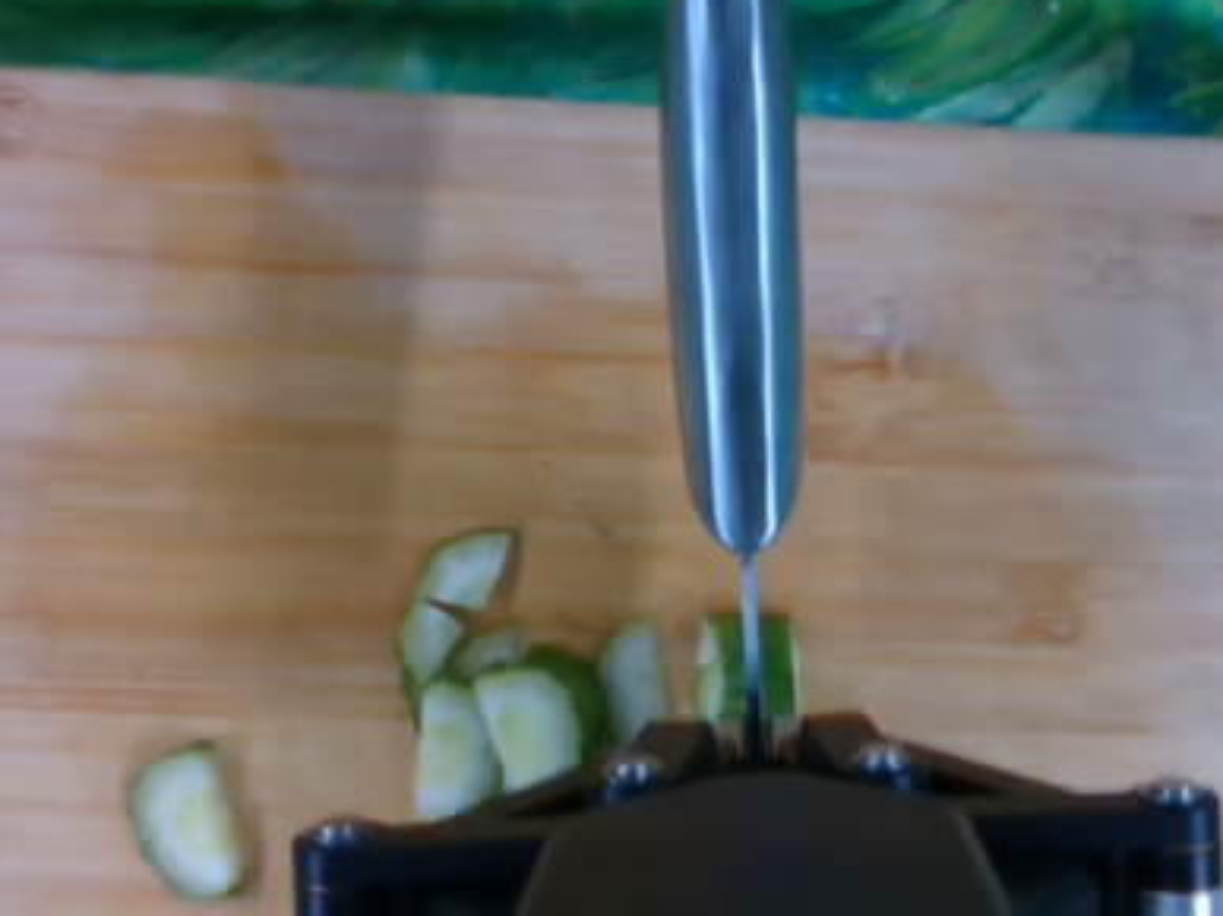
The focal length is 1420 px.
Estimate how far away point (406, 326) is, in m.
0.319
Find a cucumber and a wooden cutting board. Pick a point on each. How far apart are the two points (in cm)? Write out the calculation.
Cucumber: at (178, 807), depth ≈ 31.6 cm
Wooden cutting board: at (285, 314), depth ≈ 31.7 cm
Offset across the image ≈ 11.1 cm
Depth offset = 31.7 − 31.6 = 0.1 cm
Distance = √(offset across the image² + depth offset²) = √(11.1² + 0.1²) = 11.1 cm
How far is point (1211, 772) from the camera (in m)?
0.335
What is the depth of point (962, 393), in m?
0.328
